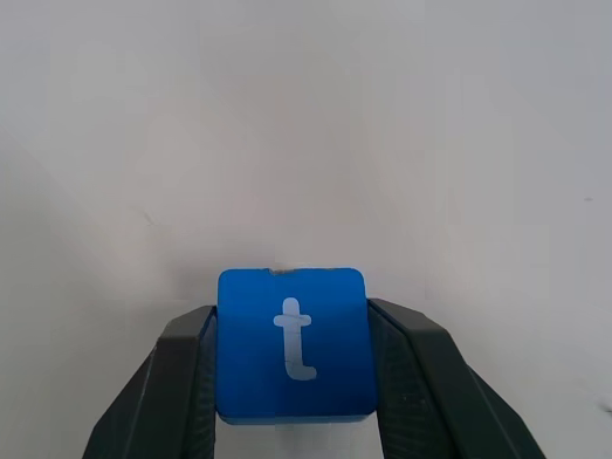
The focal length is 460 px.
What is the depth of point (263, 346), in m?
0.092
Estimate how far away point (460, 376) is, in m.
0.067
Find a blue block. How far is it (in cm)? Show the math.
Location: (294, 338)
Opposite edges: (295, 271), (296, 422)
Size in pixels = sqrt((296 - 295)**2 + (422 - 271)**2) = 151 px
Real size ~ 3.1 cm
Depth = focal length * real size / size in pixels = 460 * 3.1 / 151 = 9.4 cm
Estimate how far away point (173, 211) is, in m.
0.137
